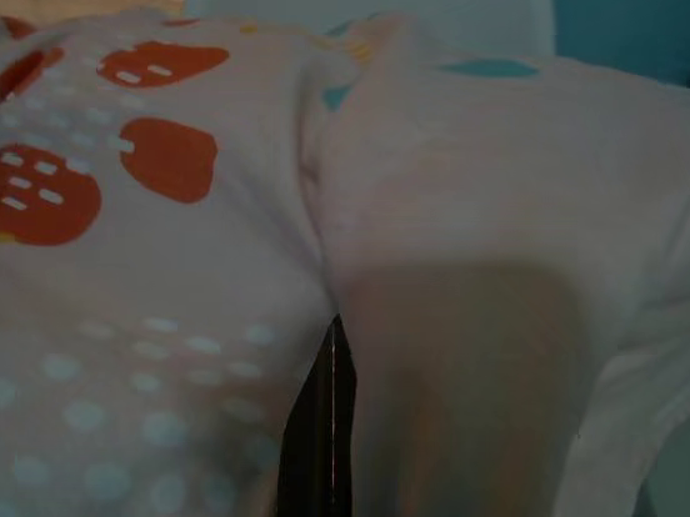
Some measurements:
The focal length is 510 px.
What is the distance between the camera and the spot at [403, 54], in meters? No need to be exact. 0.13 meters
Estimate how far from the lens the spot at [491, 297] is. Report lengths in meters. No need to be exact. 0.08 meters
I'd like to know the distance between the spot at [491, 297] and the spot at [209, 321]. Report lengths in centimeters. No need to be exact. 6 centimeters
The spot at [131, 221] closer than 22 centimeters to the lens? Yes
